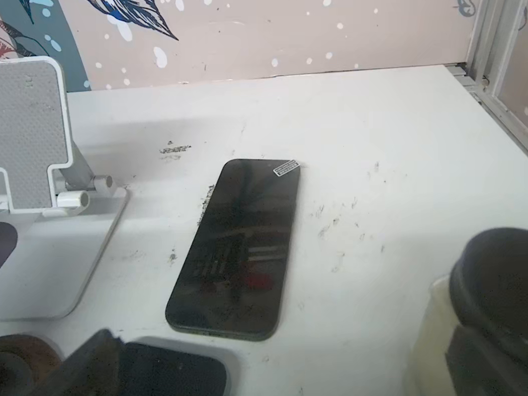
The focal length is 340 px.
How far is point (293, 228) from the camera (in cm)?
26.1
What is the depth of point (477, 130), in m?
0.345
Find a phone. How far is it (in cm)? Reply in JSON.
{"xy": [226, 296], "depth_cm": 21.6}
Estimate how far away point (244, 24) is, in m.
0.469
